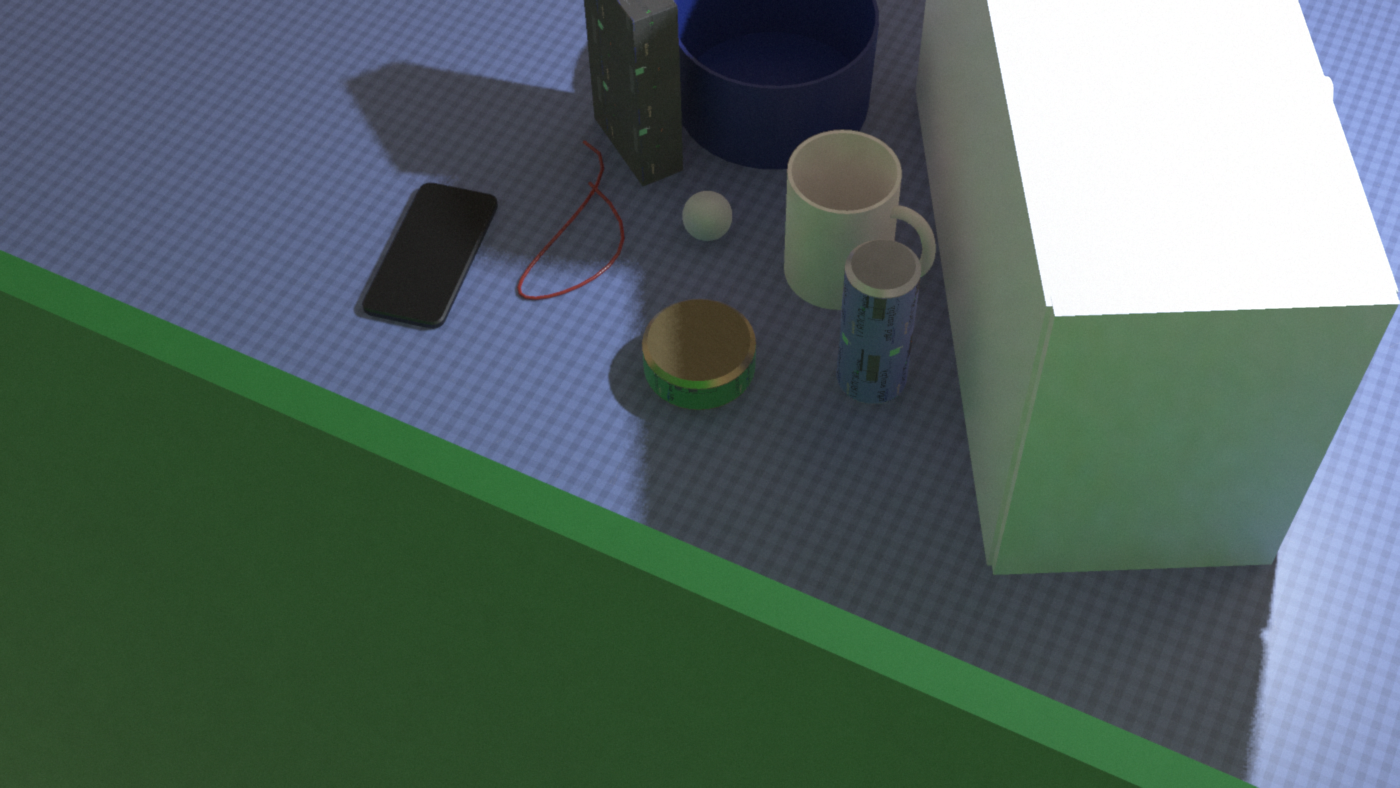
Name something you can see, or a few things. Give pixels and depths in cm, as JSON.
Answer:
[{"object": "phone", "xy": [430, 255], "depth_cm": 139.3}, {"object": "box", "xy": [637, 82], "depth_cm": 134.8}]

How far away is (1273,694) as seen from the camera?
116.7 centimetres

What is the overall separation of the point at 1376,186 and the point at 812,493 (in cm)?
55.5

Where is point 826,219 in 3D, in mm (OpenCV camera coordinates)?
(93, -128, 1283)

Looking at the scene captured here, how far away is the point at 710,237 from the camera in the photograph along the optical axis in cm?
138.9

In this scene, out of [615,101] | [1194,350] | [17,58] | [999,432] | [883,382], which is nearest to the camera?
[1194,350]

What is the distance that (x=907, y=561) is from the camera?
123.1cm

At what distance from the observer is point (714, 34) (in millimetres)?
1524

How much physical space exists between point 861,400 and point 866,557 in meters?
0.13

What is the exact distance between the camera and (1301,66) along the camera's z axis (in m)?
1.10

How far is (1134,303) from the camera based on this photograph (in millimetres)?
993

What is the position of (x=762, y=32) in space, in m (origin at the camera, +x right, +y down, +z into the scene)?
(0.055, -0.319, 1.544)

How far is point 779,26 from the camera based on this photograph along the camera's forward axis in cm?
153.9

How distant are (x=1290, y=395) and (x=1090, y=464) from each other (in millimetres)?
129

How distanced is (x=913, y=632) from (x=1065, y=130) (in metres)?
0.36

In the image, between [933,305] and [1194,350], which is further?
[933,305]

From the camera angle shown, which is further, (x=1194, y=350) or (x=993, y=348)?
(x=993, y=348)

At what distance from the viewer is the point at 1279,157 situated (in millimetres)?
1058
